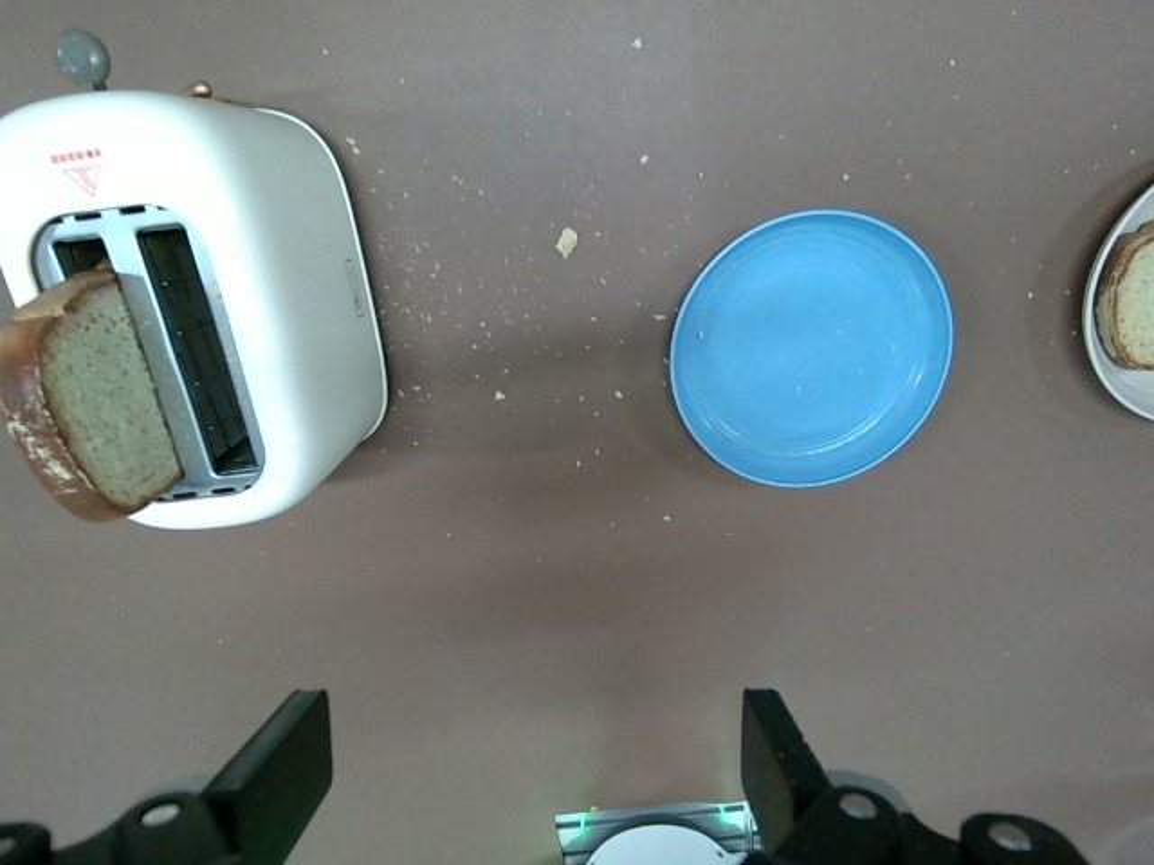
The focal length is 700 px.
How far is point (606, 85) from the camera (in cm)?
45.1
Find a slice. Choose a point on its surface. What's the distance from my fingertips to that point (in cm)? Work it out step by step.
Where the fingertips would meet: at (539, 704), depth ≈ 16.4 cm
Slice: at (78, 391), depth ≈ 30.3 cm
Forward = object depth - fingertip depth = 30.3 - 16.4 = 13.9 cm
Right of the fingertips ≈ -21.1 cm
Down from the fingertips ≈ -8.4 cm
Distance = sqrt(forward^2 + right^2 + down^2) = sqrt(13.9^2 + (-21.1)^2 + (-8.4)^2) = 26.6 cm
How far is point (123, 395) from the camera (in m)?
0.334
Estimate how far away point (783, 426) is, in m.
0.526
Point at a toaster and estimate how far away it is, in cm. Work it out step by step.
Pixel: (213, 202)
Edge pixels: (142, 92), (241, 523)
Span in pixels = sqrt((241 - 142)^2 + (523 - 92)^2) = 442 px
Physical span ≈ 21.5 cm
Distance from the camera = focal length * physical span / span in pixels = 700 * 21.5 / 442 = 34.0 cm
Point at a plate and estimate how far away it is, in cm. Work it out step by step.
Pixel: (812, 352)
Edge pixels: (671, 348), (951, 348)
Span in pixels = 951 - 671 = 280 px
Physical span ≈ 19.6 cm
Distance from the camera = focal length * physical span / span in pixels = 700 * 19.6 / 280 = 49.0 cm
